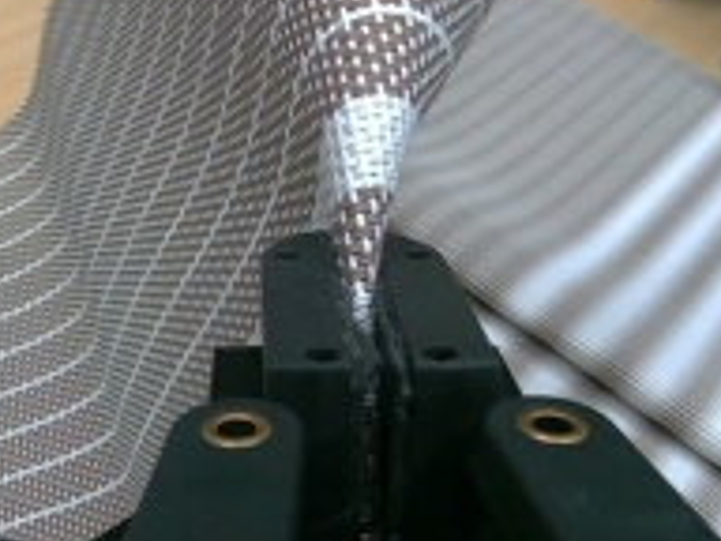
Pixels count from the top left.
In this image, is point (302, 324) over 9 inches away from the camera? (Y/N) N
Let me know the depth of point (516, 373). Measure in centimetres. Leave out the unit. 26.1
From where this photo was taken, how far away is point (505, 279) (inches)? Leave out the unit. 10.8
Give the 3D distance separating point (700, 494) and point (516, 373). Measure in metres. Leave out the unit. 0.063
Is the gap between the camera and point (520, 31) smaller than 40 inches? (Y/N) Y
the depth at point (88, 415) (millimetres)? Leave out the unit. 232
